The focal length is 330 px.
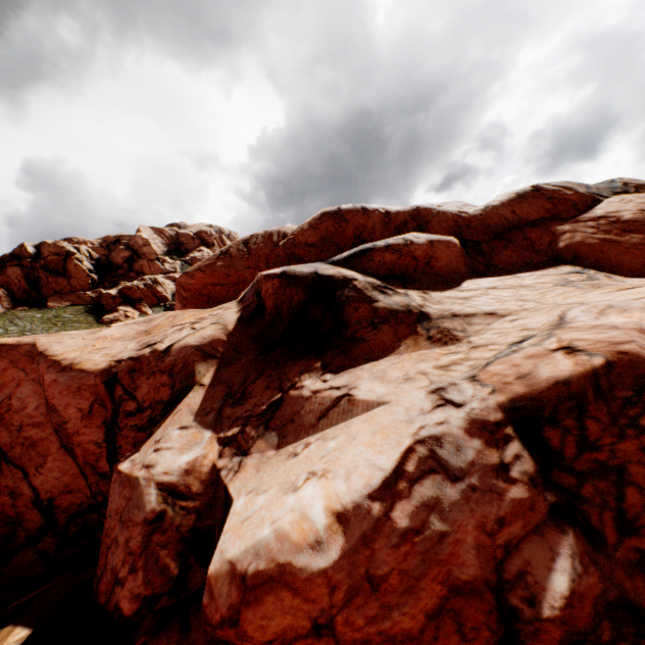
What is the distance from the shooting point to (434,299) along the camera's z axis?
13.9 meters

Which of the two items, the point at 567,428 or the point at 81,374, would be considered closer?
the point at 567,428

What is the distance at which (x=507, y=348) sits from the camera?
898cm

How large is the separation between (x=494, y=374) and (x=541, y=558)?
397 centimetres

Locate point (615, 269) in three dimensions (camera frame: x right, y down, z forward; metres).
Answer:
(14.05, -2.52, 15.64)

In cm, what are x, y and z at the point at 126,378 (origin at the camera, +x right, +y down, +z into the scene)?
(-878, 248, 1460)

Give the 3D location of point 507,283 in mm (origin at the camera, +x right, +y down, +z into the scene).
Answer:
(8390, -1782, 14788)

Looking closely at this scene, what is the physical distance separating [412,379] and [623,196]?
19.8m

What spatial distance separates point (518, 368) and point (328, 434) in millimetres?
5283

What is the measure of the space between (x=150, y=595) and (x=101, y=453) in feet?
26.6

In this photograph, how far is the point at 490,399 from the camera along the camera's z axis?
753 centimetres

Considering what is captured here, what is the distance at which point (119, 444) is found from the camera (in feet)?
45.5

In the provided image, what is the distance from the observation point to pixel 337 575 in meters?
5.29

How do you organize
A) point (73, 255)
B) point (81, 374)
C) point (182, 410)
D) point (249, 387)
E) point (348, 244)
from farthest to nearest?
point (73, 255) > point (348, 244) > point (81, 374) > point (249, 387) > point (182, 410)

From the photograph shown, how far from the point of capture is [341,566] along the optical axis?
5.31m

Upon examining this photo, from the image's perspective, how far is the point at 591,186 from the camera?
2132cm

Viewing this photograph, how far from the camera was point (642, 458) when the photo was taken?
5656 mm

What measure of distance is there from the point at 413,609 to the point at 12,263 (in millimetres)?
75563

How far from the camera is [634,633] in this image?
4.83 meters

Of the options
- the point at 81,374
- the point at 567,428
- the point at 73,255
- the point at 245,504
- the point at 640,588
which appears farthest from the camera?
the point at 73,255

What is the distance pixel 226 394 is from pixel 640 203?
77.6 ft

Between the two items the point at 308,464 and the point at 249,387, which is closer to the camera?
the point at 308,464

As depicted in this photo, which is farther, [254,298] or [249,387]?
[254,298]
